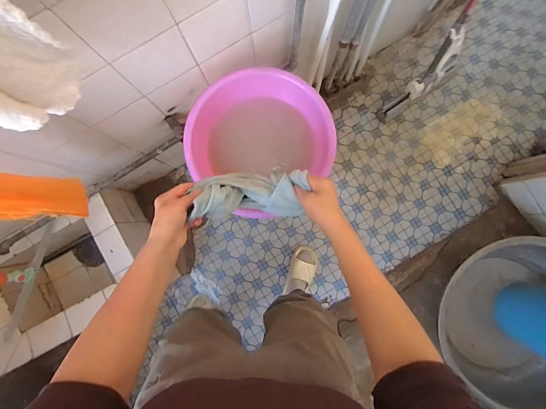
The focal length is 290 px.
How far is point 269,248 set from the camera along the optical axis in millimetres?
1318

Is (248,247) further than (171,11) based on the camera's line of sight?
Yes

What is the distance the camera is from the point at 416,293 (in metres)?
1.237

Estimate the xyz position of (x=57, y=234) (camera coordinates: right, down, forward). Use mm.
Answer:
(-939, 131, 1275)

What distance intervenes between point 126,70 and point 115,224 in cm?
60.0

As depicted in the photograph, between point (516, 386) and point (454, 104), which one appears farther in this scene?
point (454, 104)

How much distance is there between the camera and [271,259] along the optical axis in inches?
51.77

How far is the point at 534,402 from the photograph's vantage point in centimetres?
105.5

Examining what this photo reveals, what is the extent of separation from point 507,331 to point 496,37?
1295 millimetres

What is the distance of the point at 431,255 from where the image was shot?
128.5 centimetres

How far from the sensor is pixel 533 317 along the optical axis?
1153 millimetres

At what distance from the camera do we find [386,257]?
51.03 inches

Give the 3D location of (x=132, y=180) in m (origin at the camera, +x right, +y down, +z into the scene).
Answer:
(-0.565, -0.098, 1.180)

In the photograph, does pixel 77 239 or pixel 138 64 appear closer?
pixel 138 64

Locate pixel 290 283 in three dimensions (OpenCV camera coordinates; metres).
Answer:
(0.074, 0.337, 1.252)

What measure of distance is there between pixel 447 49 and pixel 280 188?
0.896 metres

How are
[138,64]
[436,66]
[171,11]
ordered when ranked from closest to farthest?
[171,11] → [138,64] → [436,66]

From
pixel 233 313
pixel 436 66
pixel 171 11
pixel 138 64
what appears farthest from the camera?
pixel 233 313

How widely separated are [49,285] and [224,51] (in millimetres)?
1235

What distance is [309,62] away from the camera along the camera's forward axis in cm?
97.2

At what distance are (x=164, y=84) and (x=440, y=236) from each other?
1243 mm

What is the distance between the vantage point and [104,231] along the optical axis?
103.5 centimetres

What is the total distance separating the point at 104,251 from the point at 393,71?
1.414m
